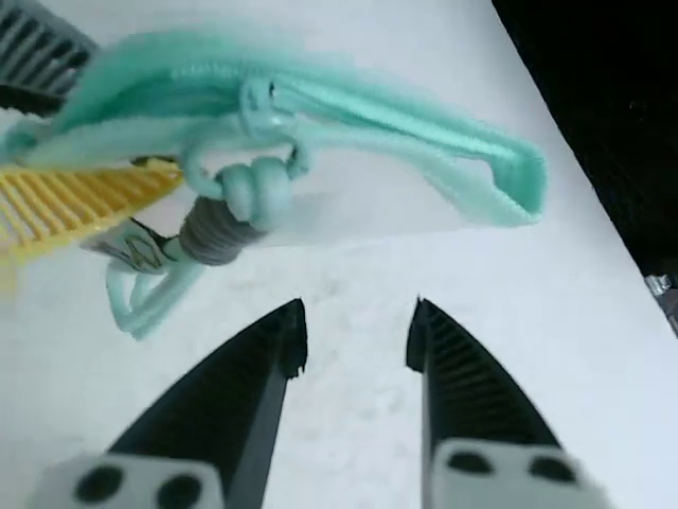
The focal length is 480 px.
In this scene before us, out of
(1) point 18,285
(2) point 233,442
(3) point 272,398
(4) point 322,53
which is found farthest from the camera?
(4) point 322,53

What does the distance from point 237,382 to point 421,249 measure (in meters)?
0.277

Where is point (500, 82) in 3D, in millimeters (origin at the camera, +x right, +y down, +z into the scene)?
(138, -158, 438)

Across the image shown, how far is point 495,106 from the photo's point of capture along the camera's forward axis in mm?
429

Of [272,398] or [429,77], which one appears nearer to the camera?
[272,398]

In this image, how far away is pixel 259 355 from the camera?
0.112 metres

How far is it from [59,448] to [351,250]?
0.205 meters

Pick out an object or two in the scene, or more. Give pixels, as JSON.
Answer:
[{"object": "pouch", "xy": [424, 117]}]

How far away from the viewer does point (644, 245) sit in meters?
0.479

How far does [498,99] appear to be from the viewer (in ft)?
1.418

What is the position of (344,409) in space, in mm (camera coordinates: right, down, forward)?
(-3, 102, 315)

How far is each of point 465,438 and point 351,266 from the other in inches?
10.02

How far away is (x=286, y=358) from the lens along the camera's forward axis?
0.390 ft

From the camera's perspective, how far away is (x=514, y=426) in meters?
0.090

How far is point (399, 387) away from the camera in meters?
0.335

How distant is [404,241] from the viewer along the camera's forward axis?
14.21 inches

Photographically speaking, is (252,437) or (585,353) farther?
(585,353)

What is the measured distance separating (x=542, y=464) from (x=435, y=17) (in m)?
0.421
